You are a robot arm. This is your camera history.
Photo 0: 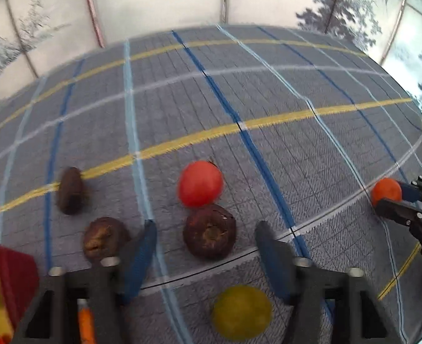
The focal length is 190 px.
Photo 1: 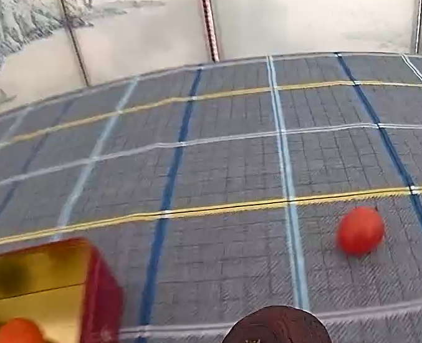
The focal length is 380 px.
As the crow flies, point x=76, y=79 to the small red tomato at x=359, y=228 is 1.13 m.
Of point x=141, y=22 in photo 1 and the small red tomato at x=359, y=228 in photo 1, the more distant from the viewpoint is point x=141, y=22 in photo 1.
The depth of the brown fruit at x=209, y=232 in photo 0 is 0.11 m.
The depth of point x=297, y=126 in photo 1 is 0.39 m.
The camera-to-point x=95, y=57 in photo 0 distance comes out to 0.29 m.
